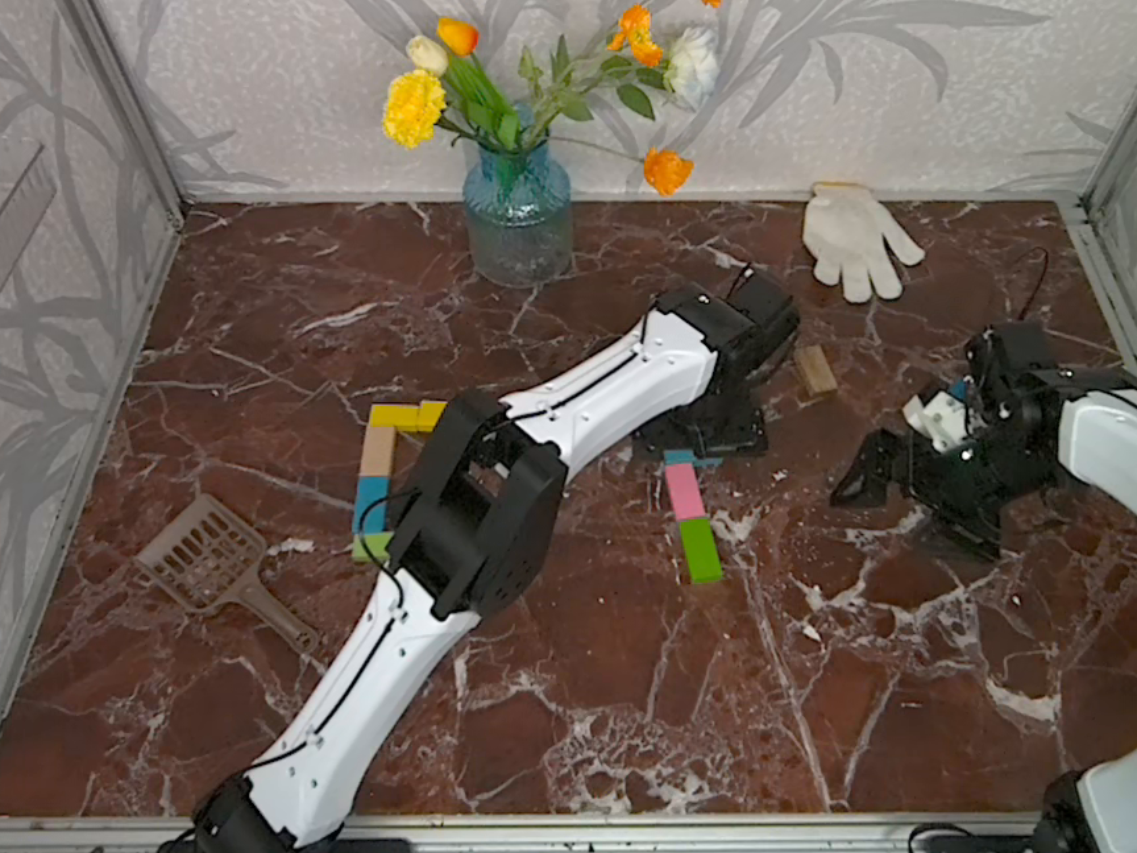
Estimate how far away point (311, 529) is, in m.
0.955
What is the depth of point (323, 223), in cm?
121.6
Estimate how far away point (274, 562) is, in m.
0.933
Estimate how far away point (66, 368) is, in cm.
104.4
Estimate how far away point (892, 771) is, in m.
0.813
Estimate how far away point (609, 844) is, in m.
0.790
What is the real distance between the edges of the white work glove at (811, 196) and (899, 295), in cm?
16.9
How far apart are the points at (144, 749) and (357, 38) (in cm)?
73.3
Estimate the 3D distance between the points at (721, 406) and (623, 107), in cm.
33.0
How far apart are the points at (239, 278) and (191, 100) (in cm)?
21.9
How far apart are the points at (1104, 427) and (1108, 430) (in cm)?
0.4
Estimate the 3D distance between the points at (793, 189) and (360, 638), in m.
0.834
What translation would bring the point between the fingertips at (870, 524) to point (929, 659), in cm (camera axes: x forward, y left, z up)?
-1.7, -4.8, -11.8
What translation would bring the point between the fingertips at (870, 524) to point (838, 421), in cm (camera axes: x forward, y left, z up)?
14.1, -0.6, 7.4
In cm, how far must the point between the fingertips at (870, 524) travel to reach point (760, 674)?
16.7
